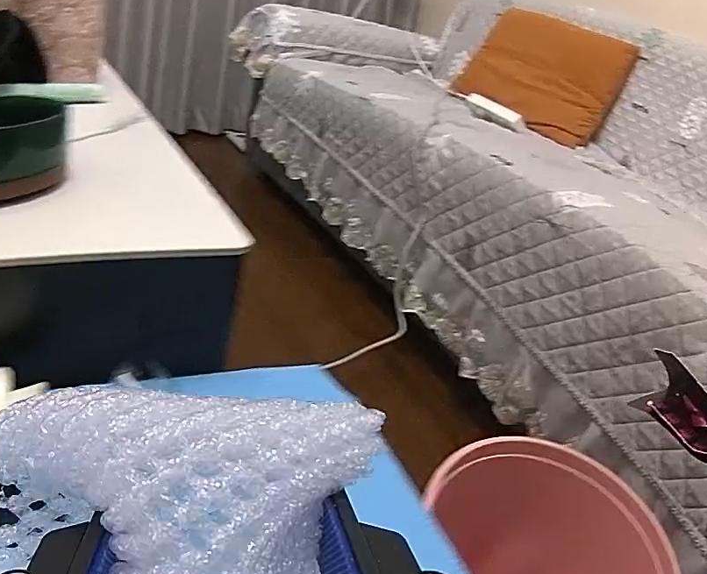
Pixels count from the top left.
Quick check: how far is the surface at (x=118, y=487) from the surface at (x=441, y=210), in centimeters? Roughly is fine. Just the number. 91
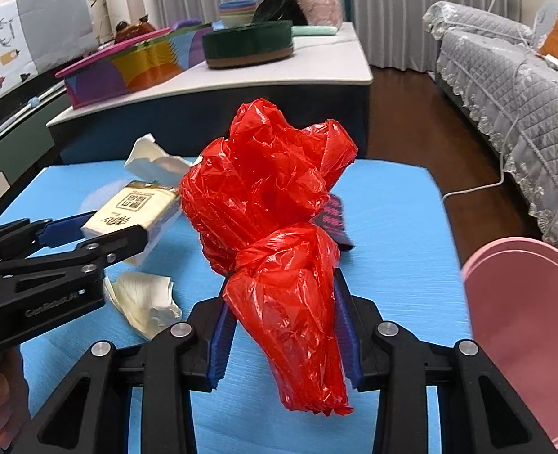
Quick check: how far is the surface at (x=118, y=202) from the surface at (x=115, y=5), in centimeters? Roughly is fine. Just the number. 214
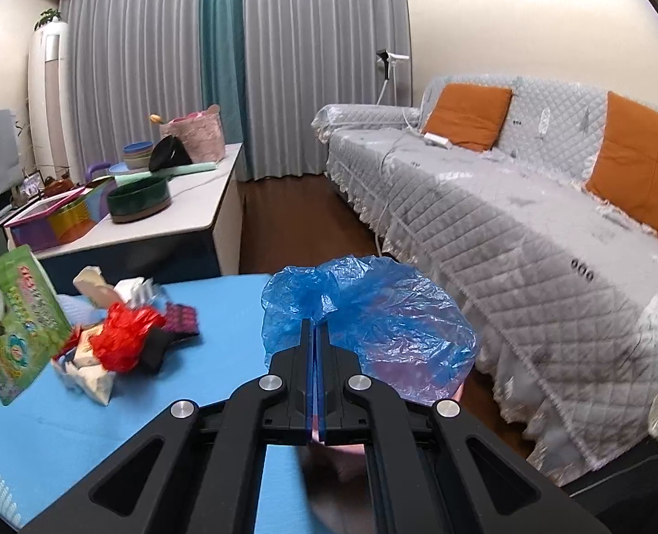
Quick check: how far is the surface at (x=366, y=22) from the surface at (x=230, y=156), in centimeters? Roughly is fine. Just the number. 185
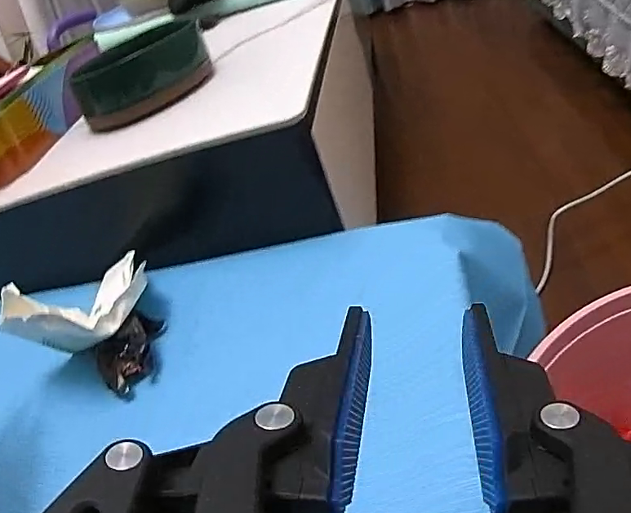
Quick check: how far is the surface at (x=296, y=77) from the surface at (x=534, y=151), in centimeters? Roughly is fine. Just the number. 71
